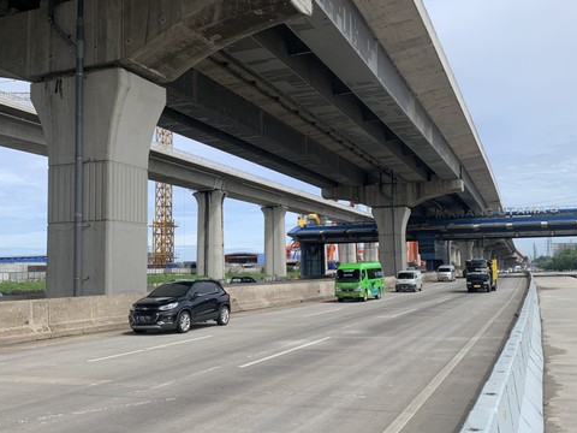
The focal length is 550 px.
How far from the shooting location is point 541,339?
1334 cm

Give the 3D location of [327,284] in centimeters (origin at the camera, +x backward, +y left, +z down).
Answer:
(-3809, -272, 470)

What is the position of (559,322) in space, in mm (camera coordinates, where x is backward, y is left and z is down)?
(-17646, -8903, 3495)

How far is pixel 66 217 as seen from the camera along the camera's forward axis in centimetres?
2036

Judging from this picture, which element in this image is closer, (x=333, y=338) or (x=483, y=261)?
(x=333, y=338)

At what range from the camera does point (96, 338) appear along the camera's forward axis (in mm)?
16216

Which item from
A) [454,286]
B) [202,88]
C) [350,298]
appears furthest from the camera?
[454,286]

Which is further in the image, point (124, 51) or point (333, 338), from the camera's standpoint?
point (124, 51)

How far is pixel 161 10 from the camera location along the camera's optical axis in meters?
18.7

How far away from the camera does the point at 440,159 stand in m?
43.1

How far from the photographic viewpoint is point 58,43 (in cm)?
2068

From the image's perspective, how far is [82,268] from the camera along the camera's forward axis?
1977 cm

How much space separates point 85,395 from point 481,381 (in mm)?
6163

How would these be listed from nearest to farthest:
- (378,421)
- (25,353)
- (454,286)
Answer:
(378,421)
(25,353)
(454,286)

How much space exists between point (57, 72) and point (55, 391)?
49.6ft

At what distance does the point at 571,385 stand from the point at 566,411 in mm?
1728

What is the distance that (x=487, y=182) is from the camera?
63.5 meters

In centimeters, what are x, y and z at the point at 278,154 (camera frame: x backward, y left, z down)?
(-3954, 71, -443)

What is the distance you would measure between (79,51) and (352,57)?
10.4 meters

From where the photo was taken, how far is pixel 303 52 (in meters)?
24.0

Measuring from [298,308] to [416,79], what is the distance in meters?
13.4

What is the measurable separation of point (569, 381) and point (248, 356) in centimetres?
628

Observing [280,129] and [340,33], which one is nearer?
[340,33]
